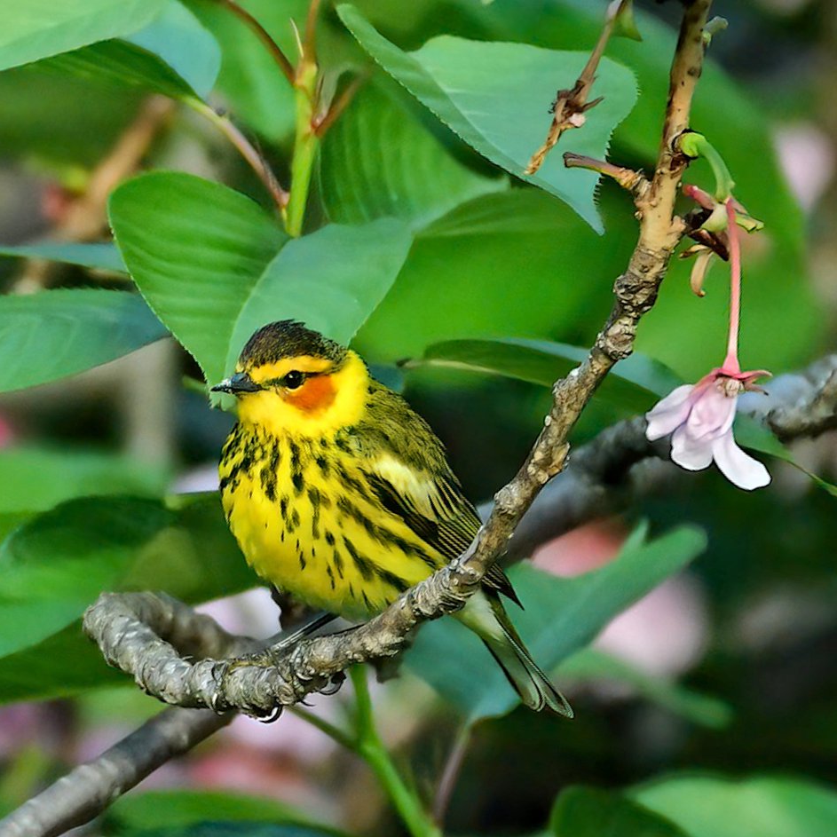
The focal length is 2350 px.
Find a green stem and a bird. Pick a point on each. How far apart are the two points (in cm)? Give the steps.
Green stem: pixel (405, 799), depth: about 56.5 cm
Bird: pixel (352, 492), depth: about 62.7 cm
Gap across the image: about 7.5 cm
Depth gap = 62.7 - 56.5 = 6.2 cm
Straight-line distance = sqrt(gap across the image^2 + depth gap^2) = sqrt(7.5^2 + 6.2^2) = 9.7 cm
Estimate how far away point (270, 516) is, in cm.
60.3
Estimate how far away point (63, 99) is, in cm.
79.2
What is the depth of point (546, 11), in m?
0.632
